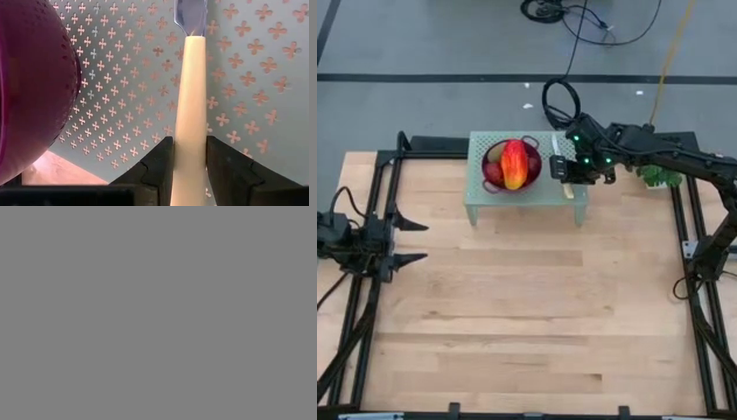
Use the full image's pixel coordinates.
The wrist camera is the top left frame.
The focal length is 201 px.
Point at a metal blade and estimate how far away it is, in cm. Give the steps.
Pixel: (188, 13)
Opposite edges: (174, 17), (206, 17)
Span in pixels = 206 - 174 = 32 px
True span ≈ 1.8 cm
Depth = focal length × true span / span in pixels = 201 × 1.8 / 32 = 11.3 cm
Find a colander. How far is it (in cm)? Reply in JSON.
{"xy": [26, 90], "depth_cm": 8.9}
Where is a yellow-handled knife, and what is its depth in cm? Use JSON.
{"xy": [189, 90], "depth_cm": 10.1}
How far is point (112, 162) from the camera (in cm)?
15.9
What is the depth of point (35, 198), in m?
0.035
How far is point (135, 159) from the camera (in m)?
0.148
